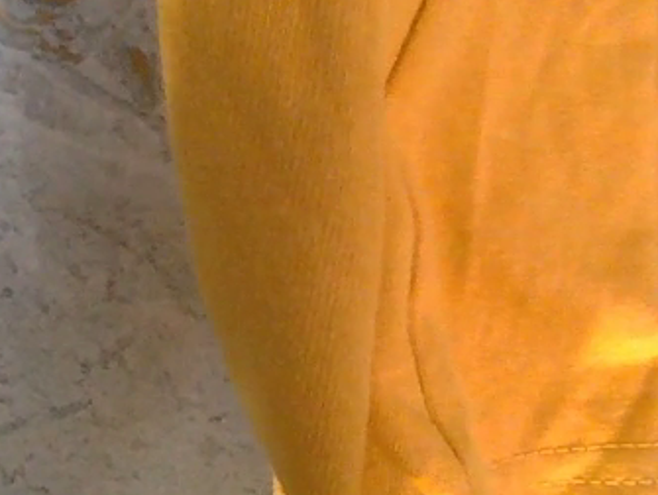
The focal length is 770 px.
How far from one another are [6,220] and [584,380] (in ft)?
0.344

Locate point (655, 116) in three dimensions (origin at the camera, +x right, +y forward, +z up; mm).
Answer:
(61, 145, 24)

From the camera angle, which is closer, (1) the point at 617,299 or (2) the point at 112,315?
(2) the point at 112,315

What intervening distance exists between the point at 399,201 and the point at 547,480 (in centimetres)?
6.7

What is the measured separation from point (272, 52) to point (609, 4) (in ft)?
0.276

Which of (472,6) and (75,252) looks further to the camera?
(472,6)

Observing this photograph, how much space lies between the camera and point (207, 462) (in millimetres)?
107

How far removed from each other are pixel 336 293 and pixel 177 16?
0.107 ft

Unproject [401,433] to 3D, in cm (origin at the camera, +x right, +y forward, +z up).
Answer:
(1.1, 11.9, -2.9)

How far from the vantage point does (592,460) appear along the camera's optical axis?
0.484 feet

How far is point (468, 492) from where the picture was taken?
0.127 meters

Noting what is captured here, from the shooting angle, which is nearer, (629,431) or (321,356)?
(321,356)

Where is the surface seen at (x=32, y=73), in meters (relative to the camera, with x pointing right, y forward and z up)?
(-0.034, 0.088, 0.020)

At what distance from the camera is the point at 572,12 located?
0.428 feet

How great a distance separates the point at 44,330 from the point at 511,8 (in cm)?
8.5

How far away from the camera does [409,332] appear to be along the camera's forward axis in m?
0.120

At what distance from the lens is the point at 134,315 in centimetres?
9.9

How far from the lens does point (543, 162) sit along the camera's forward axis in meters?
0.132

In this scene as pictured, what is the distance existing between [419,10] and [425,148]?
20 mm

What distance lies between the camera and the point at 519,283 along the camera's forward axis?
5.27 inches

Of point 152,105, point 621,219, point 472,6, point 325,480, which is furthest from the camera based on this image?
point 621,219

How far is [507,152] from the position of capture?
0.128 meters

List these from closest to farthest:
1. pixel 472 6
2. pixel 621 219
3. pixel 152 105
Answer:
pixel 152 105, pixel 472 6, pixel 621 219
